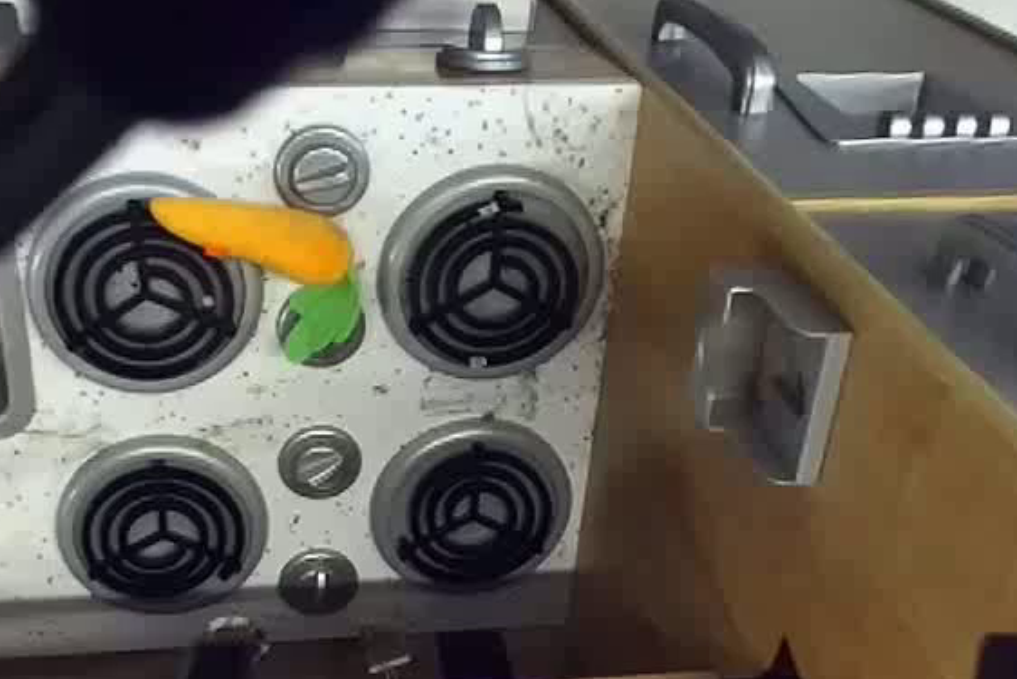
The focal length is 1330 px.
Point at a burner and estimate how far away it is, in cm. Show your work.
Location: (489, 261)
Edge pixels: (382, 272), (594, 272)
Size in pixels = 594 - 382 = 212 px
Real size ≈ 12.2 cm
Distance from the camera = focal length × real size / size in pixels = 1330 × 12.2 / 212 = 76.5 cm
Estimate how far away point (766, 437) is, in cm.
56.8
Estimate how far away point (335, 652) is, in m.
0.889
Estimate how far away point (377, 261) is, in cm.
75.9
